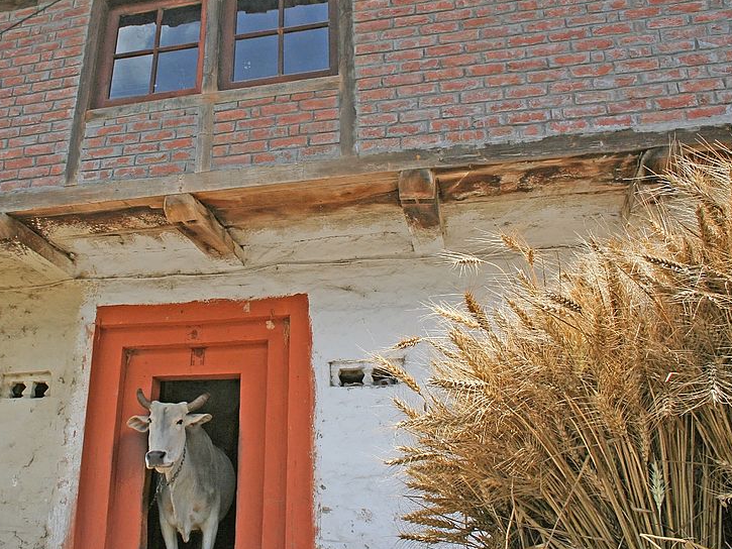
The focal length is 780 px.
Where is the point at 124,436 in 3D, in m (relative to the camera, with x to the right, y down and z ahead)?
(-1.54, 1.03, 4.96)

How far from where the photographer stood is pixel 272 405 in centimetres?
477

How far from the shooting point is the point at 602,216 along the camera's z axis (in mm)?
4541

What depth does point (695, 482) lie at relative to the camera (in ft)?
7.00

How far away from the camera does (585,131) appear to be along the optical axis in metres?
4.05

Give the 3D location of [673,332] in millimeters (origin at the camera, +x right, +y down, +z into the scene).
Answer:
(842, 159, 2129)

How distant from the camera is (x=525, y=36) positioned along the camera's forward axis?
4374mm

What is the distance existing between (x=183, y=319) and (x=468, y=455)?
309 cm

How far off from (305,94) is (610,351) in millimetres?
2879

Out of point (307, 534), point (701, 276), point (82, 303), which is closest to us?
point (701, 276)

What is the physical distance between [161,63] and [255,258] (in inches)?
56.6

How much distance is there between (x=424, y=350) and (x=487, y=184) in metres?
1.07

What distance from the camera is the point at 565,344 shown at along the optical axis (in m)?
2.22

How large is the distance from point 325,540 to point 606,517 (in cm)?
251

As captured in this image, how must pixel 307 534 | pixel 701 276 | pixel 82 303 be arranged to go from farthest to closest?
1. pixel 82 303
2. pixel 307 534
3. pixel 701 276

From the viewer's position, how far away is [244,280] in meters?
5.06

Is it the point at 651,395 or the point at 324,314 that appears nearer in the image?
the point at 651,395

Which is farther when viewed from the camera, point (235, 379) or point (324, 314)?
point (235, 379)

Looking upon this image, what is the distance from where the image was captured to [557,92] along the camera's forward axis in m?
4.18

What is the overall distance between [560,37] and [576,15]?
176 mm

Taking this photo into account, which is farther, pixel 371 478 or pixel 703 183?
pixel 371 478

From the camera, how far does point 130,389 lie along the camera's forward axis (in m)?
5.07

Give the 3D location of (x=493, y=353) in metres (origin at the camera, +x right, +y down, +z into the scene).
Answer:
(0.39, 0.24, 2.37)
